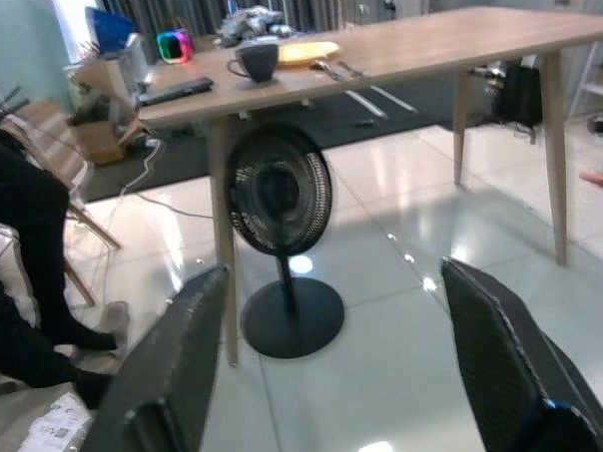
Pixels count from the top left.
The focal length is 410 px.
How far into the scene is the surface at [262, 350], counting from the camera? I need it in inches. Roughly 45.5 in from the viewpoint.
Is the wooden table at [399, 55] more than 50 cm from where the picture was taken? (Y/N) Y
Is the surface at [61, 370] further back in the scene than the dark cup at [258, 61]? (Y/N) Y
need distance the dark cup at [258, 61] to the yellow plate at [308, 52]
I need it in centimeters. Close to 20.7 cm.
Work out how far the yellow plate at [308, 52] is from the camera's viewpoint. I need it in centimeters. 96.9 cm, roughly.
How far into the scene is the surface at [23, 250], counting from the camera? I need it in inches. Maybe 38.7 in.
